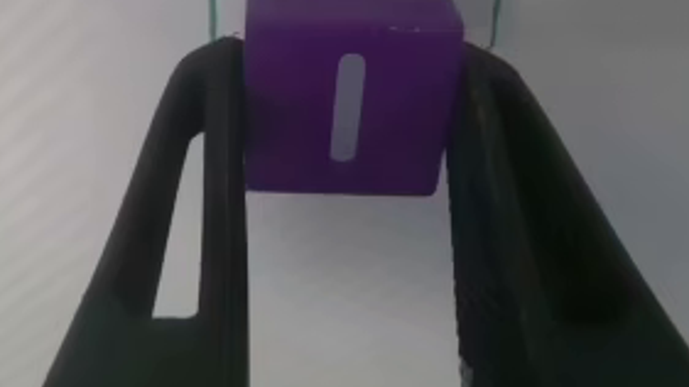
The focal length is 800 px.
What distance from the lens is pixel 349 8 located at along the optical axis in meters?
0.112

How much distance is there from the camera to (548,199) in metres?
0.097

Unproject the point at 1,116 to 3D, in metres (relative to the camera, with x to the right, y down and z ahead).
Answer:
(-0.065, -0.014, 0.144)

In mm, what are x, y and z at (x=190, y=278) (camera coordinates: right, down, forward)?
(-33, 18, 172)

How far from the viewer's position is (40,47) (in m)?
0.136

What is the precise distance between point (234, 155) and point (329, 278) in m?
0.079

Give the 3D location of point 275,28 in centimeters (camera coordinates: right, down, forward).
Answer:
(-1.0, -2.3, 10.9)

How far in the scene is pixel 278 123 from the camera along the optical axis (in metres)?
0.117

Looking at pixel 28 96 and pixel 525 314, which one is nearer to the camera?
pixel 525 314

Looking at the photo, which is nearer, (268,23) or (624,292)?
(624,292)

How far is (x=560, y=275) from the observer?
0.091 metres

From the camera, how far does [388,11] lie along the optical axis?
0.113 metres

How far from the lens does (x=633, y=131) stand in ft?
0.509

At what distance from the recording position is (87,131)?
0.147 metres

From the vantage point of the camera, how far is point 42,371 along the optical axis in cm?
18.8

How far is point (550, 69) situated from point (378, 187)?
0.140 ft

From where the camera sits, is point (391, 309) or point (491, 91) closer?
point (491, 91)

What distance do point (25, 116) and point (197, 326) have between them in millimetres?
84

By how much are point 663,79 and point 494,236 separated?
7.5cm

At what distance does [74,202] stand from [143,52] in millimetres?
38

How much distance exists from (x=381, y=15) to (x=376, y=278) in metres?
0.077

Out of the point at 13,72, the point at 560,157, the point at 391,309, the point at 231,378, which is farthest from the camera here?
the point at 391,309

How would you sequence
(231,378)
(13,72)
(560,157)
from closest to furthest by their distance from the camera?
(231,378) → (560,157) → (13,72)
